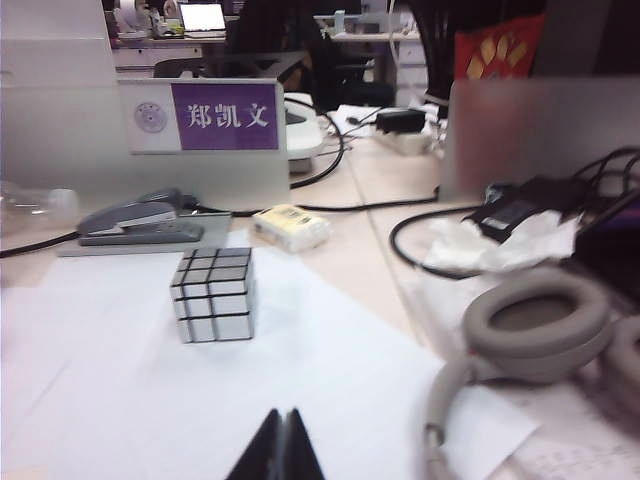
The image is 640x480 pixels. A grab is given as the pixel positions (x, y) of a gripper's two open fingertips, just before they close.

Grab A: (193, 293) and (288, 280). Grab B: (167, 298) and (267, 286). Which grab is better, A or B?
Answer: B

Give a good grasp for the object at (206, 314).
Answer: [[165, 296], [271, 291]]

